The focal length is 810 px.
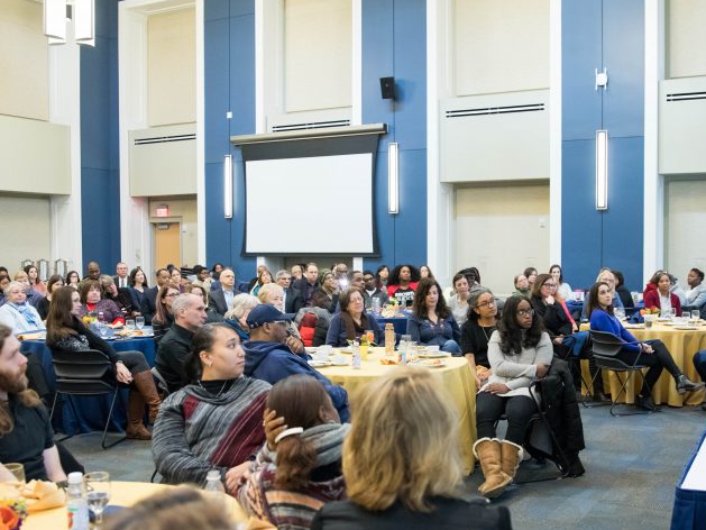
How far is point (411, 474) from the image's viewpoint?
1.71 m

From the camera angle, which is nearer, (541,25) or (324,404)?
(324,404)

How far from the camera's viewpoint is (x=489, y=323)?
593 centimetres

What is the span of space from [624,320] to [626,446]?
2.79m

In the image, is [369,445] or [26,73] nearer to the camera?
[369,445]

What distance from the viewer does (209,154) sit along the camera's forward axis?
15.6 metres

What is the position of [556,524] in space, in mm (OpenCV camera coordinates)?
(1084, 1388, 4192)

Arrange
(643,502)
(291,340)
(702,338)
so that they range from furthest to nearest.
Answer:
1. (702,338)
2. (291,340)
3. (643,502)

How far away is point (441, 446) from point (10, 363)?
1.88 m

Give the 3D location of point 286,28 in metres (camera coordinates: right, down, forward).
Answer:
(-1.23, -4.45, 15.59)

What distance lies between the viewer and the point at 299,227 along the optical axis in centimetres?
1472

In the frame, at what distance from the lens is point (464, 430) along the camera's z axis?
5404mm

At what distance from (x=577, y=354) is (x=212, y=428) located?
16.6 ft

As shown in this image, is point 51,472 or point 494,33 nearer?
point 51,472

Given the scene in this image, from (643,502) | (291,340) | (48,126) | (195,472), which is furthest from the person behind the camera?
(48,126)

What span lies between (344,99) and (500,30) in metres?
3.12

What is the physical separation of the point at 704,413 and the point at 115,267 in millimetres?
12859

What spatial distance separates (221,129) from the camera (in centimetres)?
1553

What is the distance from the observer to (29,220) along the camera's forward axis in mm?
16178

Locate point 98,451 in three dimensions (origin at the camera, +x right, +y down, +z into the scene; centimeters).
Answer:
(-192, 142, 622)

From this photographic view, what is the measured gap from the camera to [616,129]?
1192 centimetres

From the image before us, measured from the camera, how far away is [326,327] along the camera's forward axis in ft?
24.7

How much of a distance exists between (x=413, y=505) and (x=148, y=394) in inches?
209
